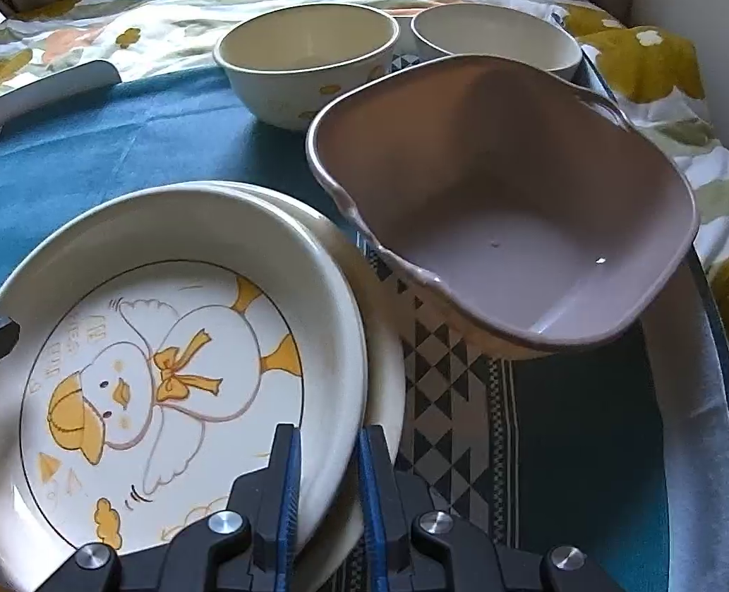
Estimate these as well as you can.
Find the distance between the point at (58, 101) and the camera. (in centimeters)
roughly 32.1 cm
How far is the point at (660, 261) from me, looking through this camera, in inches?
roughly 5.5 in
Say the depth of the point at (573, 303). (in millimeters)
roughly 180 mm
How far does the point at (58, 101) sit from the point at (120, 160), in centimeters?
roughly 17.6 cm
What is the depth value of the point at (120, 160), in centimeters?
roughly 26.0 cm
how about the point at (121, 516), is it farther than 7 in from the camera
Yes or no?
no
